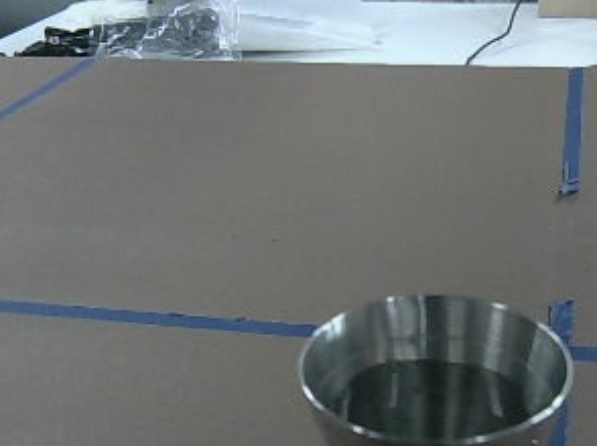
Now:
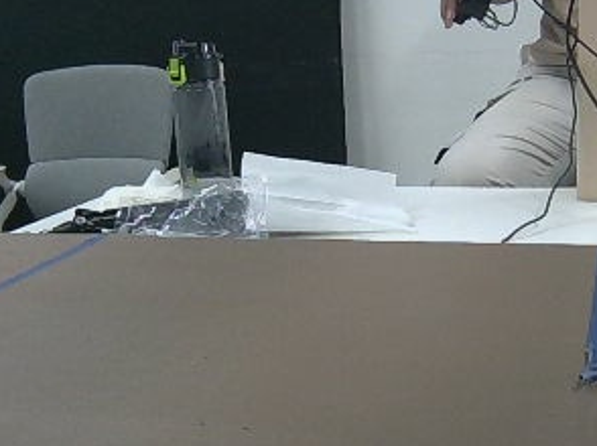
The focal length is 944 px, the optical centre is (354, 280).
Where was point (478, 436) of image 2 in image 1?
[476, 243]
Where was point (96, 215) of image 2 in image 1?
[68, 35]
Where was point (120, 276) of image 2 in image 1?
[122, 100]
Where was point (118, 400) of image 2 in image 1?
[153, 217]
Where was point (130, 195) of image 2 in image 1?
[98, 13]
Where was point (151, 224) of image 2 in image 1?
[125, 43]
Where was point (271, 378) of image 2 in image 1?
[286, 195]
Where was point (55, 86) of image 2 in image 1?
out of view
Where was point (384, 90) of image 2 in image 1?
out of view
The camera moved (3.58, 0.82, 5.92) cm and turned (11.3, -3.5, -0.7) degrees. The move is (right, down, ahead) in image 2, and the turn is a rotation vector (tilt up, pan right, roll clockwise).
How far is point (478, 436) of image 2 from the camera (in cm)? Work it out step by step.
Same point in image 1: (476, 243)
Lens distortion: small
Without the rotation = (476, 243) rotated by (-11.3, 3.5, 0.7) degrees = (536, 433)
Shift in x = 536 - 478 = 58 px
Pixels from centre = 536 - 354 = 182 px
Depth = (focal length × move right - pixels from centre × move ahead) / shift = (944 × 3.58 - 182 × 5.92) / 58 = (3379.52 - 1077.44) / 58 = 2302.08 / 58 = 39.7 cm
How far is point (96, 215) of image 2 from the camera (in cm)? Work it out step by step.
Same point in image 1: (68, 35)
Lens distortion: small
Without the rotation = (68, 35) rotated by (-11.3, 3.5, 0.7) degrees = (139, 226)
Shift in x = 139 - 96 = 43 px
Pixels from centre = 139 - 354 = -215 px
Depth = (focal length × move right - pixels from centre × move ahead) / shift = (944 × 3.58 - (-215) × 5.92) / 43 = (3379.52 - (-1272.8)) / 43 = 4652.32 / 43 = 108.2 cm
